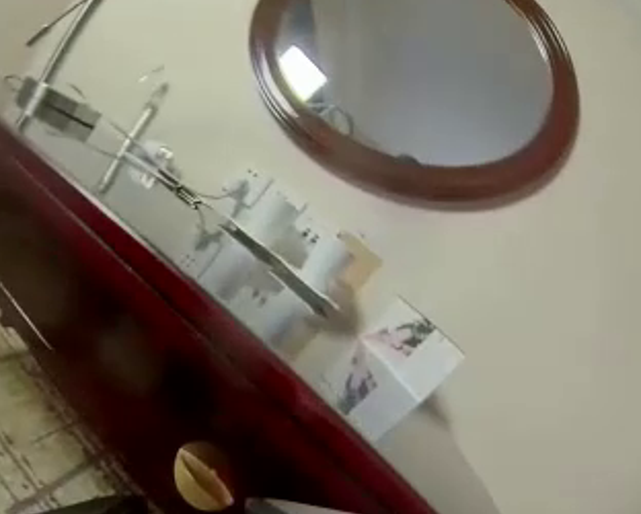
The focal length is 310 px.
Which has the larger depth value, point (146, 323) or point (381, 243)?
point (381, 243)
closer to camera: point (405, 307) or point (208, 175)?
point (405, 307)
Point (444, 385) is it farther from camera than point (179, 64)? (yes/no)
No
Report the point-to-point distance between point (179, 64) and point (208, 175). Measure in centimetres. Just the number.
35.4
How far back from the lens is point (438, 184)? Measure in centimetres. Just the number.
69.6
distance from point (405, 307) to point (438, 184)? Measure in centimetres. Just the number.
26.7
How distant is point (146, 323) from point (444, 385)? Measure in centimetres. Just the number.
68.1
